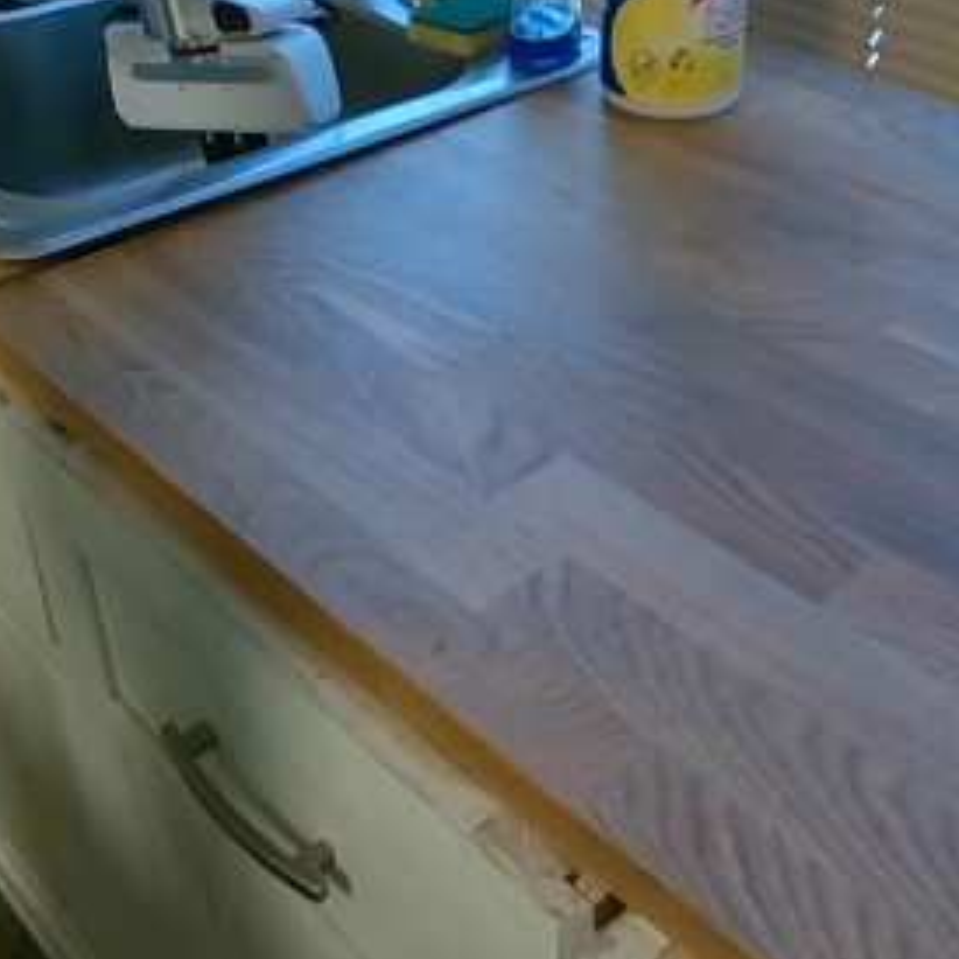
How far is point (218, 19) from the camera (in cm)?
97.8
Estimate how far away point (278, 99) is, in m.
1.007
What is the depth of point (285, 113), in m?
1.010
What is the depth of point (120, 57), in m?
1.066
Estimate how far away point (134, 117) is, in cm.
108.8
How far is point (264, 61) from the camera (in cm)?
99.7
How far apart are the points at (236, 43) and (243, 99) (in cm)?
4.9
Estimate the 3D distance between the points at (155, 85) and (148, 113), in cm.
2.8
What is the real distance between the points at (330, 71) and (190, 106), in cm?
12.2
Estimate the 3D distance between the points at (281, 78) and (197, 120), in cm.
10.0
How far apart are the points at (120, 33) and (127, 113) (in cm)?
6.3
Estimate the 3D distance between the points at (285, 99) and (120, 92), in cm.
16.6
